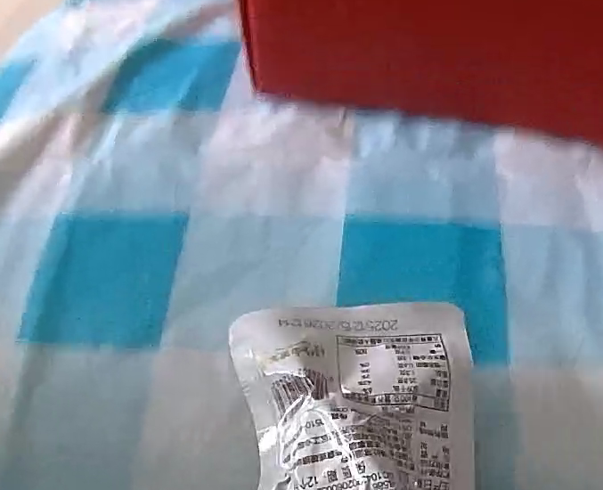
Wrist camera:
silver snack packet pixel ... (361, 445)
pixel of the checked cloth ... (85, 409)
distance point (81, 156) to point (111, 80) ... 5.0 cm.
